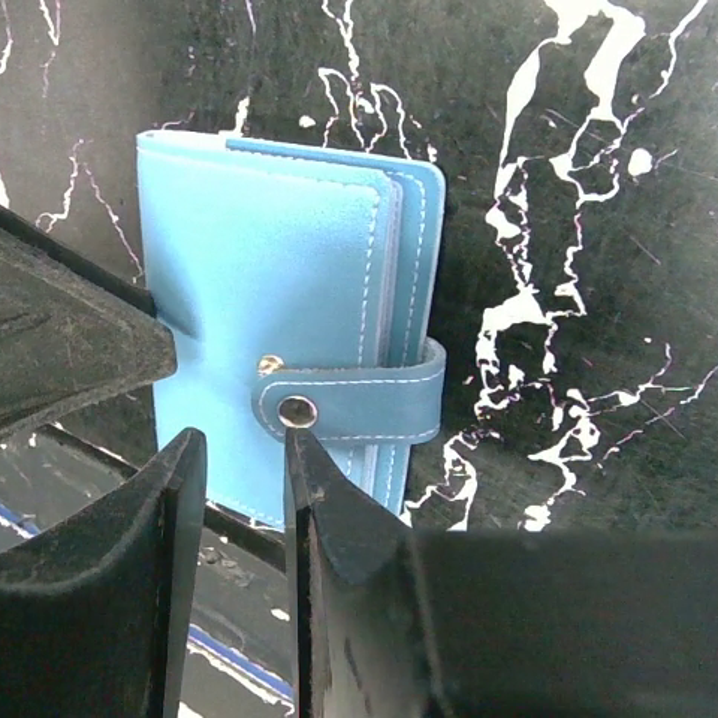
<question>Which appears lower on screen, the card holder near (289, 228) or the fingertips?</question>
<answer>the fingertips</answer>
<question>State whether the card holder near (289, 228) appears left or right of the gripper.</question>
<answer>right</answer>
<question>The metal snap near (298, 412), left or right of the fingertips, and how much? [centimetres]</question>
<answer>right: 1.4 centimetres</answer>
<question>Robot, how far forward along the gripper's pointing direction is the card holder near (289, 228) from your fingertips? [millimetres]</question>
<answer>35 millimetres</answer>
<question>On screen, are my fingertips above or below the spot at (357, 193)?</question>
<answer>below</answer>
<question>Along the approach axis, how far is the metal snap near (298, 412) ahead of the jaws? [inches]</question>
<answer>0.4 inches</answer>
